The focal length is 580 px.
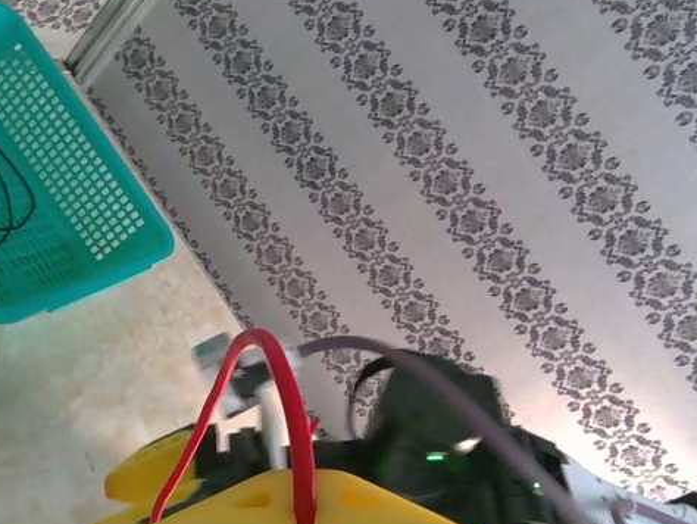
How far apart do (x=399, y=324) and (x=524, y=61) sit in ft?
1.192

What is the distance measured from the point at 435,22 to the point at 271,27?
0.220m

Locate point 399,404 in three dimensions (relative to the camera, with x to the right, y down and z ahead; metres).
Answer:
(0.025, 0.072, 0.295)

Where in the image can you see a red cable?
(303, 486)

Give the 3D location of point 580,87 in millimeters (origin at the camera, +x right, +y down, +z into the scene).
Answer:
(254, -191, 669)

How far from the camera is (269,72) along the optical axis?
2.599 ft

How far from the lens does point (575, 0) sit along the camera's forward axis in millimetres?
651

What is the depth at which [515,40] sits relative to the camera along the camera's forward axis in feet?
2.231

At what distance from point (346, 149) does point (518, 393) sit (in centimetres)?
39.5

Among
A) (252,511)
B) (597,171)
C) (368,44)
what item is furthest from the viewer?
(368,44)

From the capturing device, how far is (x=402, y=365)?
30.9 centimetres

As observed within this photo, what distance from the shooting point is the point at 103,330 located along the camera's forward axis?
0.626 m

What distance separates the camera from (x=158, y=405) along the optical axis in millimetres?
629

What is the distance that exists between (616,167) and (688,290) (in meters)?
0.161

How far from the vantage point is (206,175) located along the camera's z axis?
0.866 meters

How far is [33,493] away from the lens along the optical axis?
470 millimetres

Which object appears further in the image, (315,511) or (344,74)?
(344,74)

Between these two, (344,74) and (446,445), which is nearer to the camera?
(446,445)
